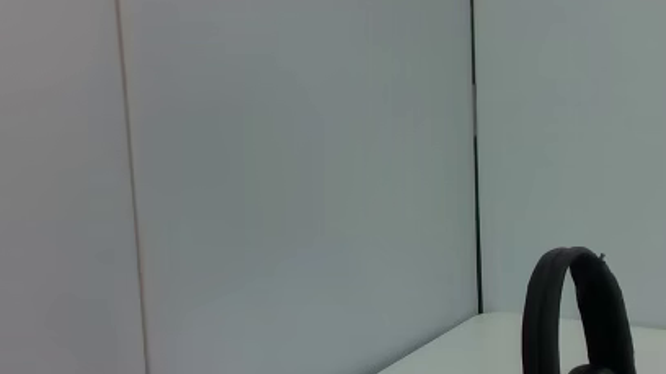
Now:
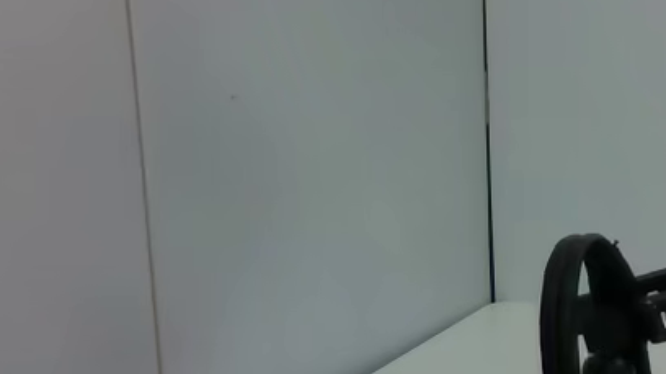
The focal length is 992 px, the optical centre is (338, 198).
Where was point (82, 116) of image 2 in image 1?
[72, 128]
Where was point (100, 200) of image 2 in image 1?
[89, 210]
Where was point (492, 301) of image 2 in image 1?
[479, 312]
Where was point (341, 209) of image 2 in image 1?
[330, 220]
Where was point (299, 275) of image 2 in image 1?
[287, 285]
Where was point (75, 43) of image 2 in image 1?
[66, 55]
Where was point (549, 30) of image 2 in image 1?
[536, 43]
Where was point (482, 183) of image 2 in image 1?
[470, 194]
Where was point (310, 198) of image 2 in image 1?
[299, 209]
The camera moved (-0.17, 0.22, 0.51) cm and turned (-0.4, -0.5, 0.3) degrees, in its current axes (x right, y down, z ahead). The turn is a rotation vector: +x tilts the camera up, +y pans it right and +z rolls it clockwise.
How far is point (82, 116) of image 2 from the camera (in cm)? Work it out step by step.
Match in image 1: (72, 128)
Lens distortion: small
Corrected for the turn = (72, 128) rotated by (0.4, 0.5, -0.3) degrees = (81, 123)
Disparity in y = 123 − 116 = 7 px, too small to triangulate
Depth ≈ 48.9 cm
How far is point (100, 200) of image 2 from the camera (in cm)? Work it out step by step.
Match in image 1: (89, 210)
Lens distortion: small
Corrected for the turn = (89, 210) rotated by (0.4, 0.5, -0.3) degrees = (98, 204)
Disparity in y = 204 − 200 = 4 px, too small to triangulate
Depth ≈ 50.2 cm
